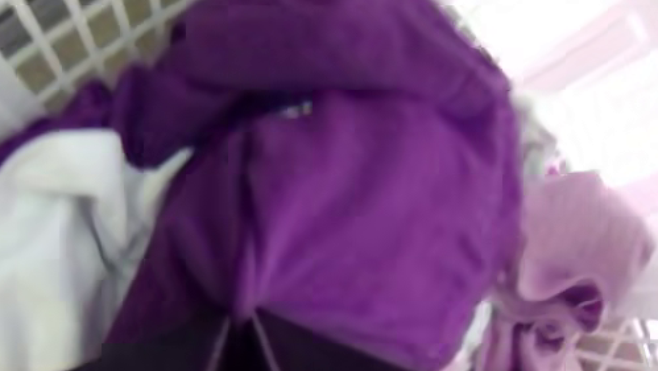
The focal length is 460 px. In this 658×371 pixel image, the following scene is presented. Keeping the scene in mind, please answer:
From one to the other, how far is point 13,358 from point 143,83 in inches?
5.89

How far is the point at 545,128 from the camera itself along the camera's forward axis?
33.2 cm

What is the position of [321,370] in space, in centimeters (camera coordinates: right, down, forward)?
(0.0, 2.6, 6.1)

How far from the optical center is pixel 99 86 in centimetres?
21.9

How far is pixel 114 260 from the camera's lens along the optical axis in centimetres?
19.5

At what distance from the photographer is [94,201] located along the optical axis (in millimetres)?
187

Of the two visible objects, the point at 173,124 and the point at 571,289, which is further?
the point at 571,289

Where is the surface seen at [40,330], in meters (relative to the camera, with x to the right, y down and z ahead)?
(-0.119, 0.062, 0.156)

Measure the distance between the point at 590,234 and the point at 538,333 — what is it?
0.241ft

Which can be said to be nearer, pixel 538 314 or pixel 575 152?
pixel 538 314

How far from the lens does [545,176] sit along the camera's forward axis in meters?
0.32

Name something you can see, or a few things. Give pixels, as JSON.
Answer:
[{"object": "purple garment", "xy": [389, 206]}]

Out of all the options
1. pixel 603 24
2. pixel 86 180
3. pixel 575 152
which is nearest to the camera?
pixel 86 180

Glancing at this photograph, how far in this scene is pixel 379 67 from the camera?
0.17 metres

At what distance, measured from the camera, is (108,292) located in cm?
19.2

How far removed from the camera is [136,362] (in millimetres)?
58

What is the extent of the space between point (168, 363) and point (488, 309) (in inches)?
10.49

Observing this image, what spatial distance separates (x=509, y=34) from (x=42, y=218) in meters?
0.34
